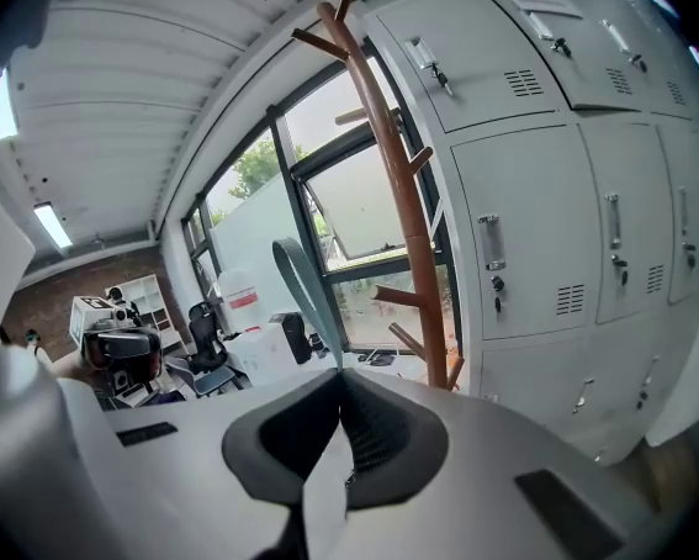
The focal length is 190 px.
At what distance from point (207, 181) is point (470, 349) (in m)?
3.010

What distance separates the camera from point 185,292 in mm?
2524

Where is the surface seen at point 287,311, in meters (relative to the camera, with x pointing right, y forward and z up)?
(-0.622, 1.806, -0.322)

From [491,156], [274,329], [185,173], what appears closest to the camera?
[491,156]

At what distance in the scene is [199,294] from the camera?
269.0cm

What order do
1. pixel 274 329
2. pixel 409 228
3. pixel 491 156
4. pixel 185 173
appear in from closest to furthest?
pixel 409 228
pixel 491 156
pixel 274 329
pixel 185 173

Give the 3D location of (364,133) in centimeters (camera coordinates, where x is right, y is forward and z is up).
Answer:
(10.4, 99.0, 91.9)

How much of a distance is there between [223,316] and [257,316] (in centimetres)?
216.7

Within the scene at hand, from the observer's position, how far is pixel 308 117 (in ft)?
3.972

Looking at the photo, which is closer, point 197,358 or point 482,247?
point 482,247

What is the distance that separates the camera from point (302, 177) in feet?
4.305

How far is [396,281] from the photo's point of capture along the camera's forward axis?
1326mm

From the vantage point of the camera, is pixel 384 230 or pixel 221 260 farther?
pixel 221 260

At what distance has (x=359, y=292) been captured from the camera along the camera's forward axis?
151.5cm

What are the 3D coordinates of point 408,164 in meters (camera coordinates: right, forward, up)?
(0.079, 0.216, 0.151)

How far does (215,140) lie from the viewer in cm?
127.8

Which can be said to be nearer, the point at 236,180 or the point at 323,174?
the point at 323,174

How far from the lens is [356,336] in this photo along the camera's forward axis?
5.510 feet

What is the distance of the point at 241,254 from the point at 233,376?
133.5 centimetres

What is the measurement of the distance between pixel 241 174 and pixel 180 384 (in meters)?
3.136

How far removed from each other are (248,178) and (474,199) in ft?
6.739

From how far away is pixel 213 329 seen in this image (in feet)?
6.664

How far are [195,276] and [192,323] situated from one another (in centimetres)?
148.0
